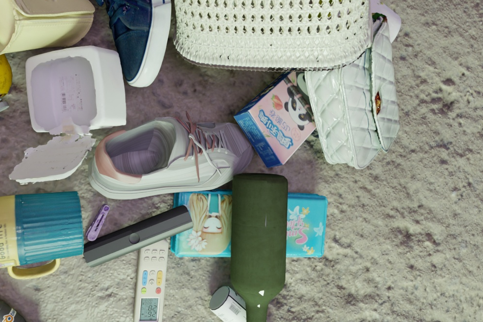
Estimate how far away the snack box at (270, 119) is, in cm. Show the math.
Edge pixels: (240, 128), (303, 74)
Physical span across the line of sight ≈ 11.7 cm
Span in the image = √((303 - 240)² + (128 - 74)²) = 83 px
Focal length ≈ 450 px
Depth = focal length × physical span / span in the image = 450 × 11.7 / 83 = 63.4 cm
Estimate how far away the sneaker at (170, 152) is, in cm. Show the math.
Edge pixels: (89, 167), (252, 148)
Physical span across the line of sight ≈ 20.8 cm
Span in the image = √((252 - 89)² + (167 - 148)²) = 164 px
Depth = focal length × physical span / span in the image = 450 × 20.8 / 164 = 57.1 cm
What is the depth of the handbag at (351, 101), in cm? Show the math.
Edge pixels: (383, 15), (330, 163)
Physical span across the line of sight ≈ 22.0 cm
Span in the image = √((383 - 330)² + (163 - 15)²) = 157 px
Depth = focal length × physical span / span in the image = 450 × 22.0 / 157 = 63.1 cm
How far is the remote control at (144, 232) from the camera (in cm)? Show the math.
Edge pixels: (84, 257), (190, 215)
Physical span across the line of sight ≈ 14.9 cm
Span in the image = √((190 - 84)² + (257 - 215)²) = 114 px
Depth = focal length × physical span / span in the image = 450 × 14.9 / 114 = 58.8 cm
